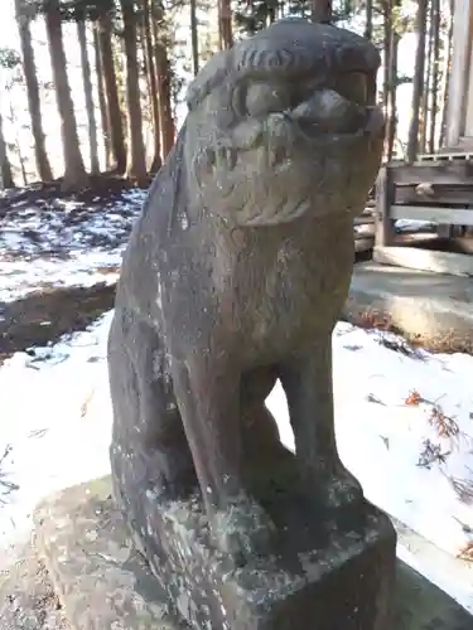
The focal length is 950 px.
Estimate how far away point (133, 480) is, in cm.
137.5
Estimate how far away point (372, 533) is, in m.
1.26
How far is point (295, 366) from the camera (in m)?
1.24
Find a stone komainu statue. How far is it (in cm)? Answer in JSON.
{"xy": [245, 285], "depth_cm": 109.9}
